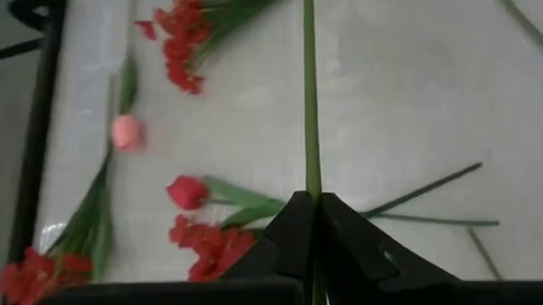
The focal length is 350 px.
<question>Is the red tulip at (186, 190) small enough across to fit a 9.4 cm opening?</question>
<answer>yes</answer>
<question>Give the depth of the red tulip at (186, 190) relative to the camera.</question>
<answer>~38.1 cm</answer>
